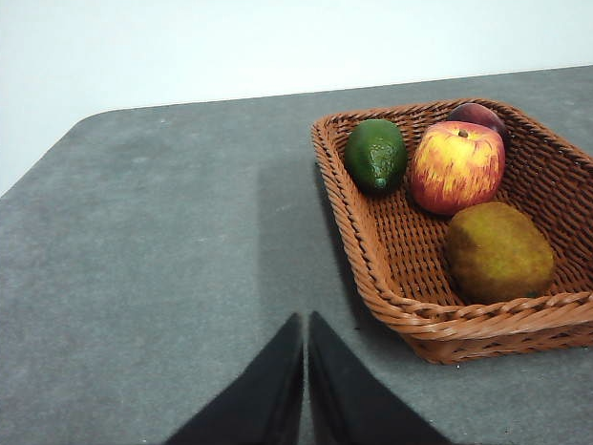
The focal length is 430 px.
Is the spot at (34, 64) more in the foreground than the spot at (97, 195)? Answer: no
What is the direct line distance between the spot at (402, 14) and the spot at (170, 170), in cm? Leave out the unit. Answer: 43.4
Report the depth value at the spot at (476, 178). Give it in cm. Leave out the unit. Answer: 31.4
I want to know how far the spot at (402, 14) is from the camera. Give it in cm. Leave out the unit. Answer: 66.3
need distance the spot at (497, 216) to the spot at (476, 178)
Give it in cm. Leave out the unit. Answer: 5.9
I'd like the distance from the camera to the spot at (497, 216). Give it in cm. Leave out the unit. Answer: 26.3
what is distance of the spot at (182, 183) to the camera
Give it in cm. Leave out the unit. Answer: 46.7
Work out how far the spot at (170, 170) is from the camera's viewpoint. Give it in cm. Leave out the unit. Answer: 49.7
